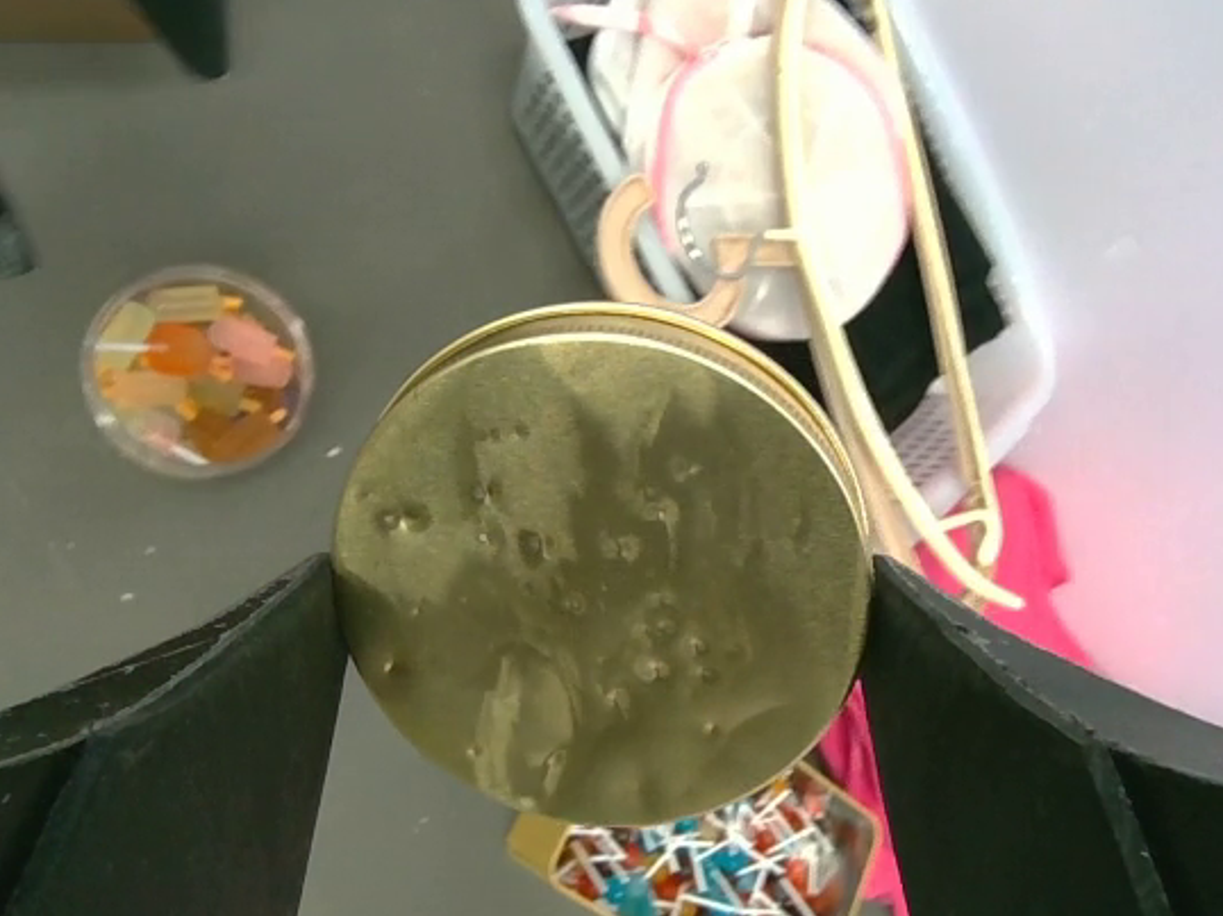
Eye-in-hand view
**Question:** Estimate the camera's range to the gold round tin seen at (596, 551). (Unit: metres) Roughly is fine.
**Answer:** The camera is 0.13 metres from the gold round tin seen at (596, 551).

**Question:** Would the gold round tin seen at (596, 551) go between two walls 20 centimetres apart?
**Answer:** yes

